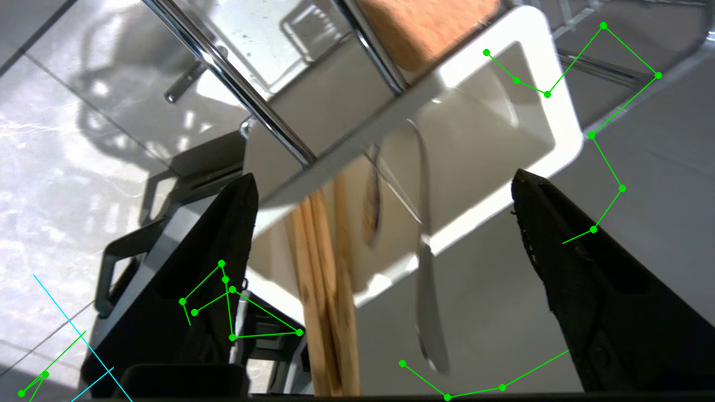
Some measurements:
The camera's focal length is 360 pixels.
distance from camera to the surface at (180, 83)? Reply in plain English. The distance between the camera and the surface at (180, 83) comes out to 25.7 in.
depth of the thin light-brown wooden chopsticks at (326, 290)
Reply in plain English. The thin light-brown wooden chopsticks at (326, 290) sit 7.5 in from the camera.
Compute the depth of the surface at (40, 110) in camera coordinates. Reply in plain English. In this image, the depth of the surface at (40, 110) is roughly 24.6 in.
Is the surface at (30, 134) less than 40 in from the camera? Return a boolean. true
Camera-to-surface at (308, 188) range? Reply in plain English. The camera sees the surface at (308, 188) at a depth of 6.2 in.
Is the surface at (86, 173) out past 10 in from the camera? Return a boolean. true
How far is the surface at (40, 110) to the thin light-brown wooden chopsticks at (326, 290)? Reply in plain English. The distance from the surface at (40, 110) to the thin light-brown wooden chopsticks at (326, 290) is 28.3 in.
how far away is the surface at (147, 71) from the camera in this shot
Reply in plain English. The estimated depth of the surface at (147, 71) from the camera is 25.2 in.
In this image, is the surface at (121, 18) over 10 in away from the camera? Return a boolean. true
